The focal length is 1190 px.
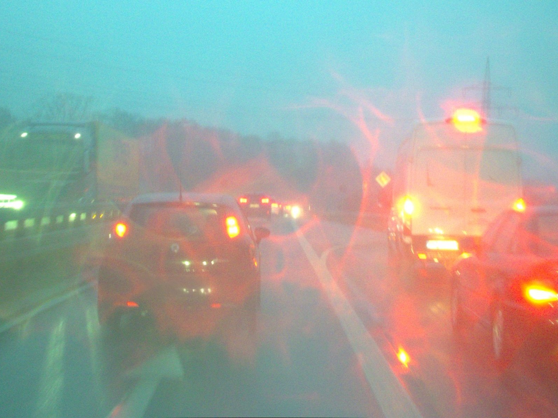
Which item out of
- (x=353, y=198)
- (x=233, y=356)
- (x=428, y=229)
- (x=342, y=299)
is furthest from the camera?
(x=353, y=198)

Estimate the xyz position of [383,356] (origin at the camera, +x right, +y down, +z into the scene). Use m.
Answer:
(0.92, 1.30, 10.64)

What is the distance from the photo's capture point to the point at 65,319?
1093cm

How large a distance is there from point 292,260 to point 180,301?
1107 millimetres

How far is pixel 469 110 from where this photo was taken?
1900 cm

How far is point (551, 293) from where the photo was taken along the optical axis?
8986 mm

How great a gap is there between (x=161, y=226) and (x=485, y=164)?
29.6 ft

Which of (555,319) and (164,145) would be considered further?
(164,145)

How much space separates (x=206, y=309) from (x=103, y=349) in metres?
1.02

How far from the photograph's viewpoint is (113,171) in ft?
36.7

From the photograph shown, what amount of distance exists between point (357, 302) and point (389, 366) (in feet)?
19.0

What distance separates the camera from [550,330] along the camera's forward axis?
8.93 metres

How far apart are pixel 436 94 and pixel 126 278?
9046mm

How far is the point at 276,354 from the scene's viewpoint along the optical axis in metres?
10.9

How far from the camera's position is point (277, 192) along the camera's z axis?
60774mm

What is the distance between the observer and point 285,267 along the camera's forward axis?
1104 centimetres

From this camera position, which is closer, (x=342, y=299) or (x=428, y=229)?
(x=342, y=299)

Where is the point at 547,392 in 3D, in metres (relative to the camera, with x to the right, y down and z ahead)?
(1.98, 1.35, 8.87)

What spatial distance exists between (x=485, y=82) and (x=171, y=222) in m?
9.21

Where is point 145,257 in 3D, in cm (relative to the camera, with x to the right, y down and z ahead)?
(-124, 44, 1104)

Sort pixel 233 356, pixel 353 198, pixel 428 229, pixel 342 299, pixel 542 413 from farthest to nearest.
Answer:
pixel 353 198
pixel 428 229
pixel 342 299
pixel 233 356
pixel 542 413

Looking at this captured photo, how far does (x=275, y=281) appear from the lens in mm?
11312
